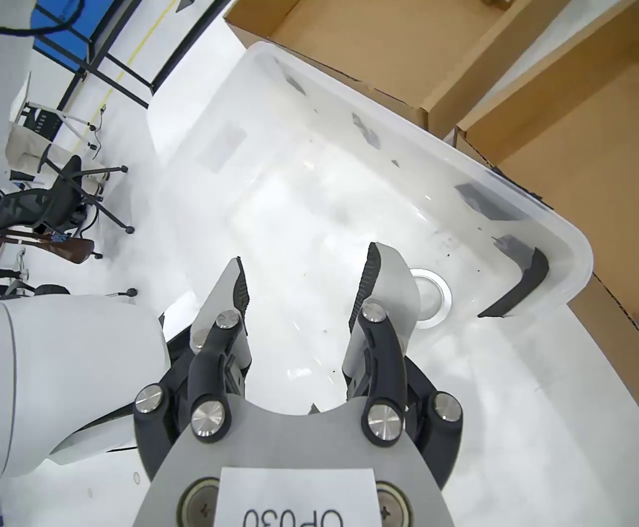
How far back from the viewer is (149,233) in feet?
5.453

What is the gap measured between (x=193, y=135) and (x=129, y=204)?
81.42 inches

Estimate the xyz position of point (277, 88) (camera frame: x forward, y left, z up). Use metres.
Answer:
(0.267, 0.037, 0.194)

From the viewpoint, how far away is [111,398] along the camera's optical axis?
0.968 ft

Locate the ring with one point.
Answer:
(434, 299)

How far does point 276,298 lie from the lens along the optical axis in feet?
0.925

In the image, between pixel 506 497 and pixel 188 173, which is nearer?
pixel 506 497

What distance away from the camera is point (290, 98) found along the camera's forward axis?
10.92 inches

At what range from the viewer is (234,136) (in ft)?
0.919

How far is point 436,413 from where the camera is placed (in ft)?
0.221

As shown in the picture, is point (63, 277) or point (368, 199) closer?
point (368, 199)

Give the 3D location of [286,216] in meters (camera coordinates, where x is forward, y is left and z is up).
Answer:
(0.290, 0.029, 0.051)

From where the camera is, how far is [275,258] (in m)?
0.290

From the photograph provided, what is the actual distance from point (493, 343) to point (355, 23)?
379 millimetres

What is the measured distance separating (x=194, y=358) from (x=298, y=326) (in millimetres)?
194

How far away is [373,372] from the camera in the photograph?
0.225 feet

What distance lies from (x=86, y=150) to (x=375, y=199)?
3.553 metres

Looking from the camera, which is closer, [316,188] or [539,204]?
[539,204]
